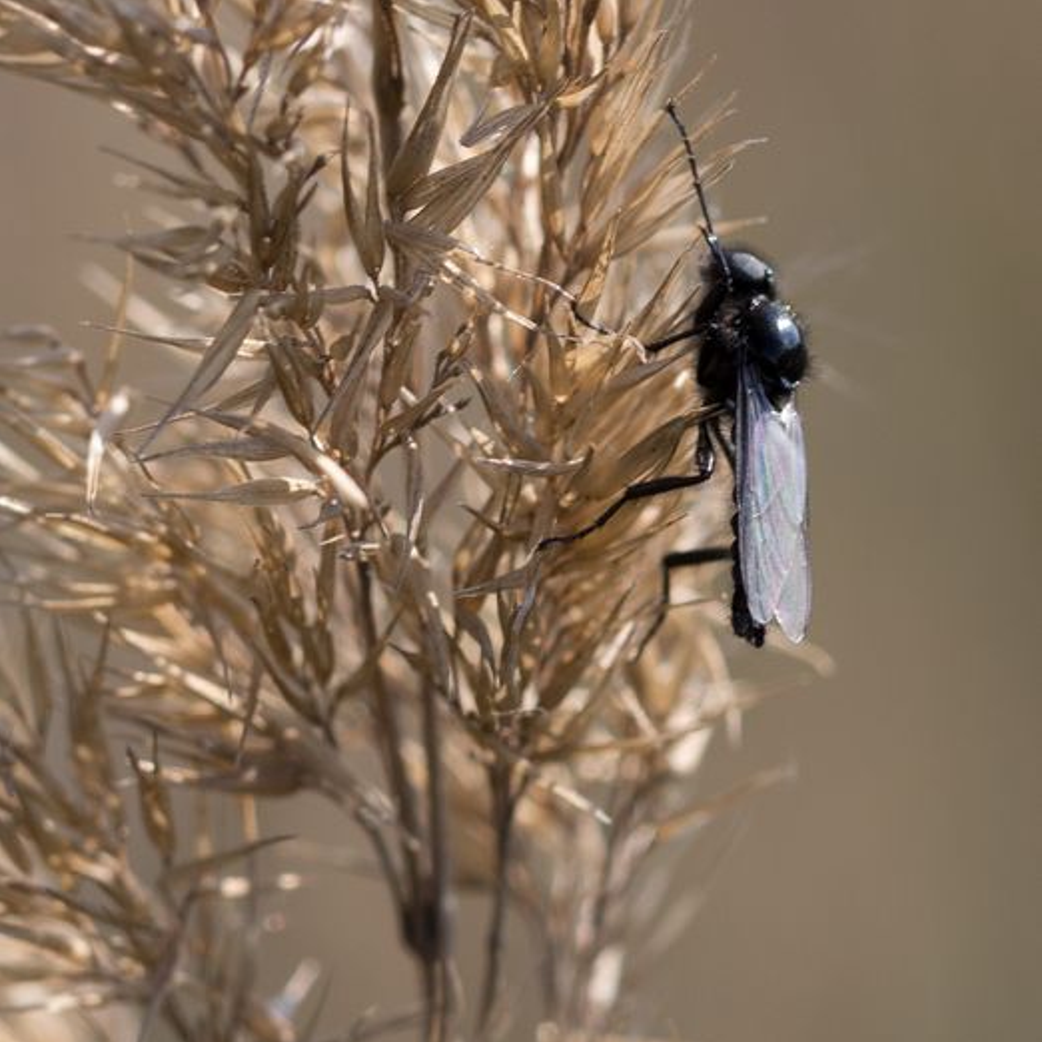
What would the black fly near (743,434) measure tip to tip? 0.6 in
